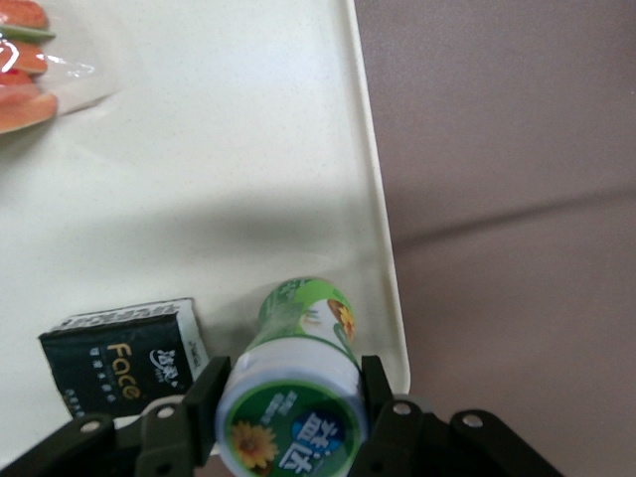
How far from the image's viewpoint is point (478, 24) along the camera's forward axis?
0.179m

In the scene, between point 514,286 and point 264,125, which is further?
point 514,286

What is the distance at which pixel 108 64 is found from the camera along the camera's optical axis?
182 mm

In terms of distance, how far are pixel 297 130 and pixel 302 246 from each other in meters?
0.060

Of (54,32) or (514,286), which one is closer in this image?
(54,32)

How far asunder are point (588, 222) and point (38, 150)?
0.946 ft

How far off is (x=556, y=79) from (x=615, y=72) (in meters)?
0.028

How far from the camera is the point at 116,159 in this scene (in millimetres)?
193

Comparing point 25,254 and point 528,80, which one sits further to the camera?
point 25,254

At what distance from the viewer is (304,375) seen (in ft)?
0.408

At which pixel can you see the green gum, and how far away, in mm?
[298,387], 124 mm

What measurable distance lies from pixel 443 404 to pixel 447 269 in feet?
0.285

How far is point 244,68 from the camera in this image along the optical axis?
7.18 inches

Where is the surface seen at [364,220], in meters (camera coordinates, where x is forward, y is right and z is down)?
(0.200, 0.022, -0.010)

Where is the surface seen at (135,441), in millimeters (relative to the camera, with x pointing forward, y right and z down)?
(98, -48, 52)

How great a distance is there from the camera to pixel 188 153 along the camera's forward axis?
193 millimetres

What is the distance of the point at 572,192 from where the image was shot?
7.80 inches

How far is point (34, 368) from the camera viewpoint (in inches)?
8.85

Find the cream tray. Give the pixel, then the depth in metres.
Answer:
(248, 149), 0.192 metres
